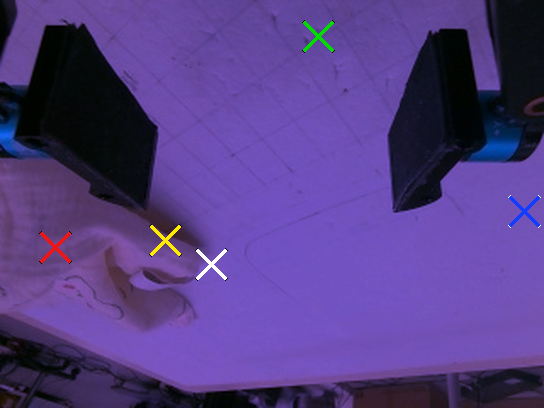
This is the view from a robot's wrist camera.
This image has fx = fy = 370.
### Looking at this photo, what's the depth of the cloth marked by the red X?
21 cm

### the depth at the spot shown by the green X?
14 cm

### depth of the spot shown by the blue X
17 cm

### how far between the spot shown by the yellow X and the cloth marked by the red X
6 cm

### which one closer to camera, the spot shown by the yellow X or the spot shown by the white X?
The spot shown by the yellow X

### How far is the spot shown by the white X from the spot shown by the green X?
19 cm

